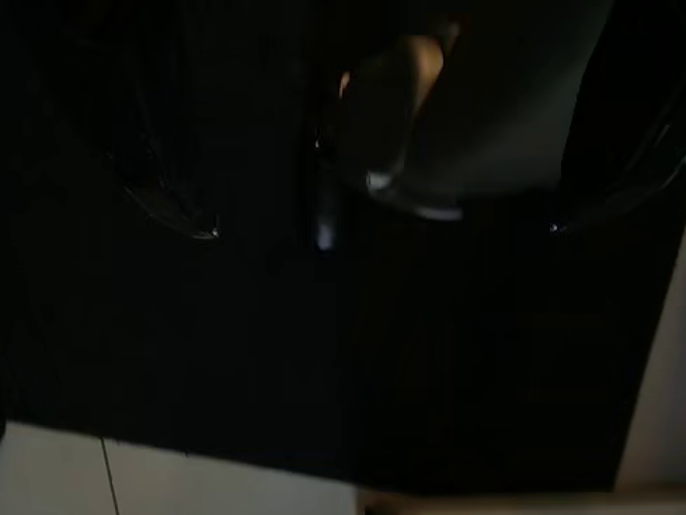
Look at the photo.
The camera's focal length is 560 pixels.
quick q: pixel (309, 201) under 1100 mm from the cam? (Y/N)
Y
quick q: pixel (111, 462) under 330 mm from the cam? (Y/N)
N
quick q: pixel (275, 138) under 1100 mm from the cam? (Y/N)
Y
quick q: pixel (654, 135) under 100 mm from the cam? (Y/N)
Y
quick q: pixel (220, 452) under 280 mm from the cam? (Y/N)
N
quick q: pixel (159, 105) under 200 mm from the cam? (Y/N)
Y
